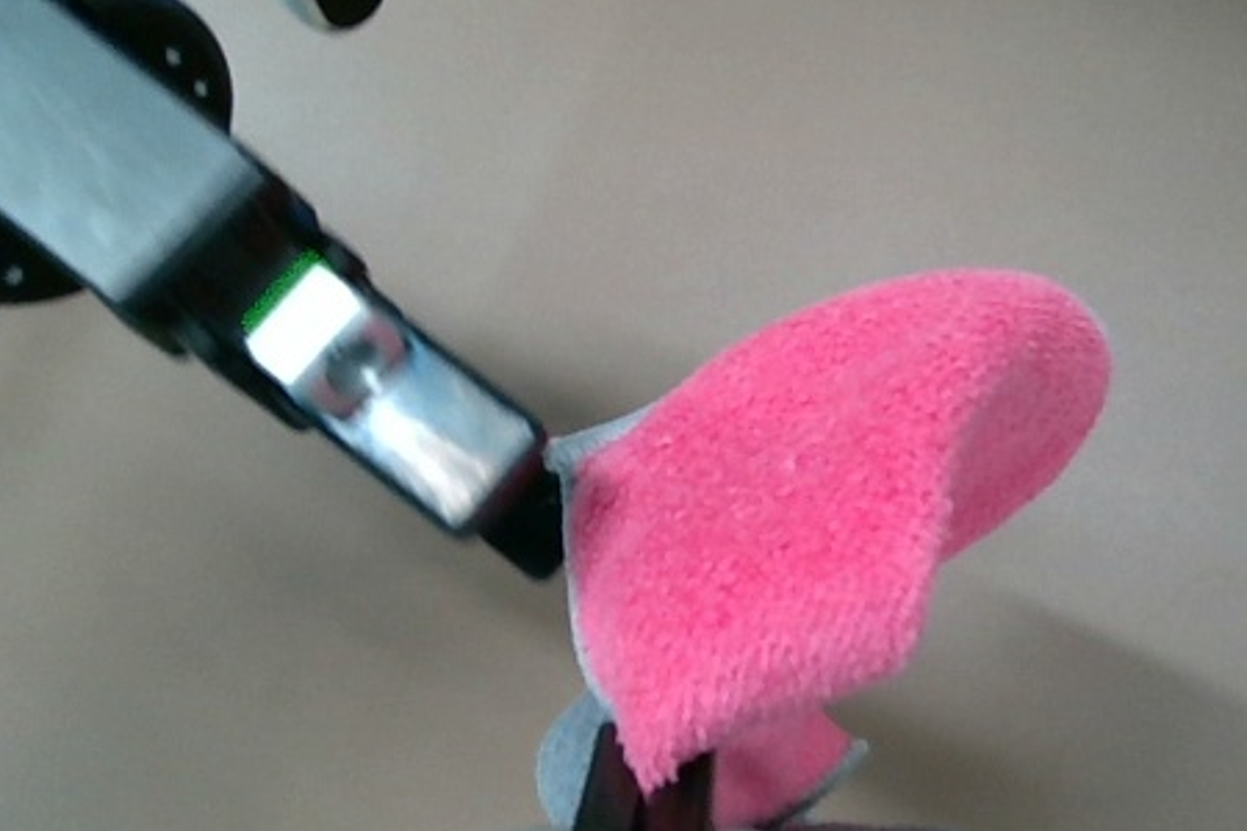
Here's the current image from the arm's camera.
Operator: please estimate depth for the towel
Robot: Approximately 15.5 cm.
Operator: Give me a length estimate for the towel.
Robot: Somewhere around 8.9 cm.
